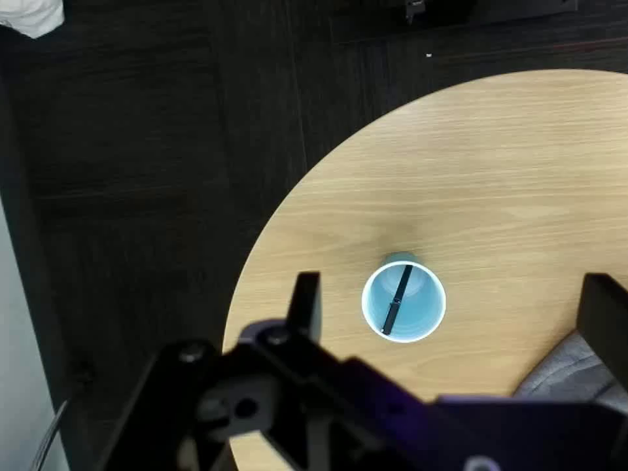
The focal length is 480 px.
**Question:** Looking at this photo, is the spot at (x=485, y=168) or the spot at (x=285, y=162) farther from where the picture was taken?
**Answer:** the spot at (x=285, y=162)

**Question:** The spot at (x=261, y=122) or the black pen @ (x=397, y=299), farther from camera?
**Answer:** the spot at (x=261, y=122)

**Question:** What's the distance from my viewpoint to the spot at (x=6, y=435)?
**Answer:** 1.36 metres

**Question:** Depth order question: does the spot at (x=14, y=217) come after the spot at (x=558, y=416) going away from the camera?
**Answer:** yes

